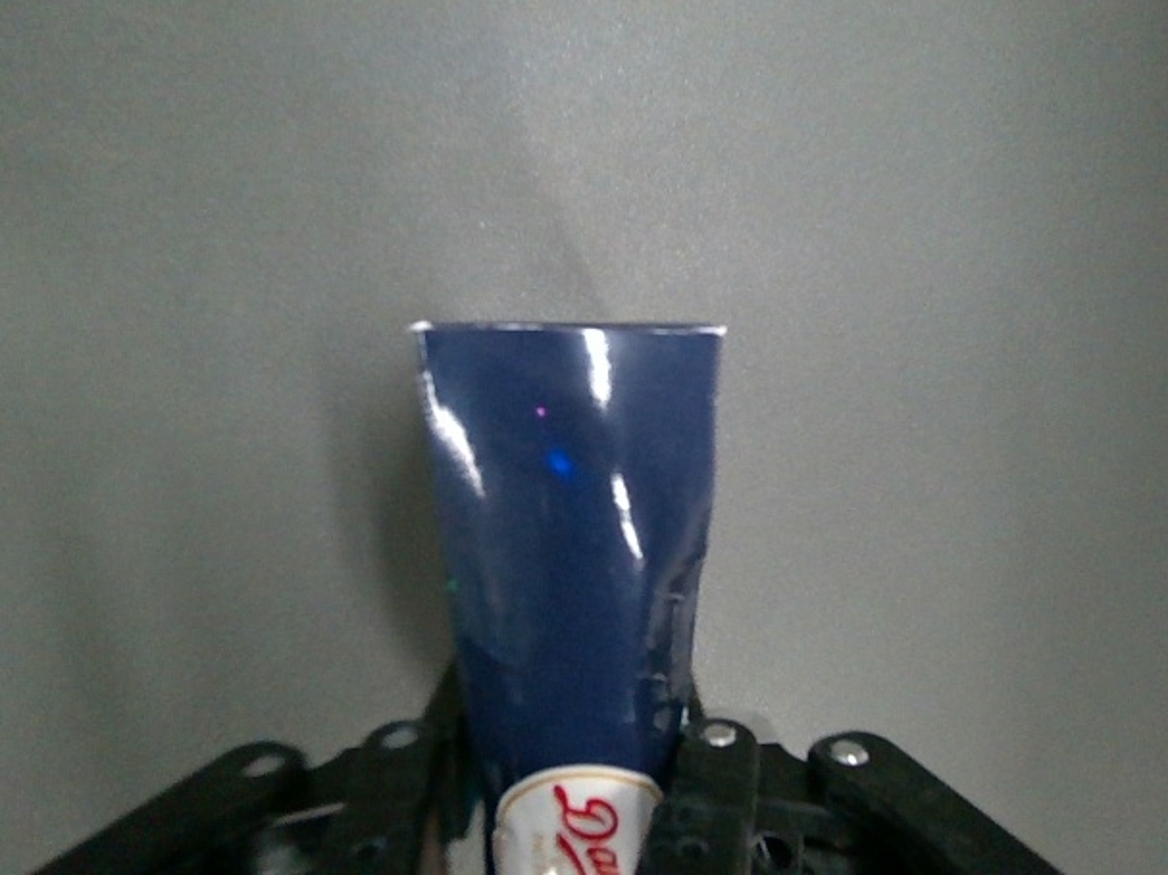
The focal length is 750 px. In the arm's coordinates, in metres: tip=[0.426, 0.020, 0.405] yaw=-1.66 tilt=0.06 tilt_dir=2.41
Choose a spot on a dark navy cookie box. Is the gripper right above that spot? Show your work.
Dark navy cookie box: at (574, 527)
Where the gripper would land: (565, 662)
Error right in the image: about 0.007 m
Error up in the image: about 0.049 m
Image right, in the arm's axes = (cos(yaw), sin(yaw)) = (cos(-1.66), sin(-1.66)) = (-0.089, -0.996)
Image up, in the arm's axes = (-sin(yaw), cos(yaw)) = (0.996, -0.089)
Move = error right * image right + error up * image up = 0.007 * (-0.089, -0.996) + 0.049 * (0.996, -0.089) = (0.048, -0.011) m
Target = tip + move = (0.426, 0.020) + (0.048, -0.011) = (0.474, 0.009) m
Distance to move = sqrt(0.048^2 + (-0.011)^2) = 0.049 m
Lined up (within 0.02 m)? 0.049 >= 0.02, so no
